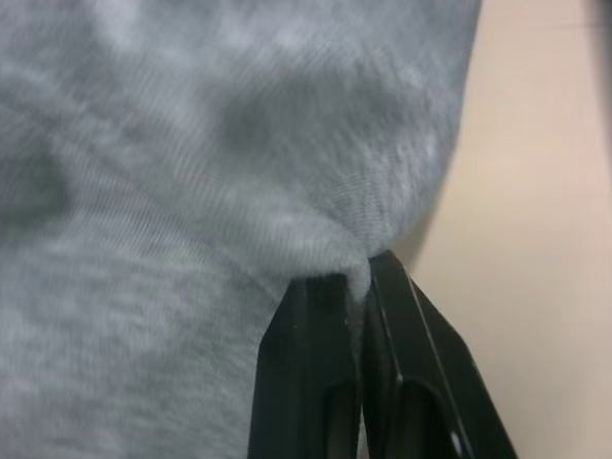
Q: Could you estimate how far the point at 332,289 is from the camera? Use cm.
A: ~7.1 cm
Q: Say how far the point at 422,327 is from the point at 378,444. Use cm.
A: ~2.1 cm
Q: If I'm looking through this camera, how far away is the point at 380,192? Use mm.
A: ~83 mm
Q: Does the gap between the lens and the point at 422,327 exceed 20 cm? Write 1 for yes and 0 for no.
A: 0
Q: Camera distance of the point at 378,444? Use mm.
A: ~69 mm
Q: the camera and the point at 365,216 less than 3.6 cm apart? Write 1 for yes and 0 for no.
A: 0
